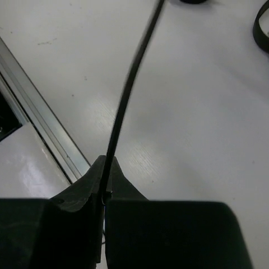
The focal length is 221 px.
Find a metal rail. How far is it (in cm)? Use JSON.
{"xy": [27, 100], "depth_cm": 40.5}
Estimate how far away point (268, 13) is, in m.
0.40
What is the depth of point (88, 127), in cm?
37.1
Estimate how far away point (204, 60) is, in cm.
38.4
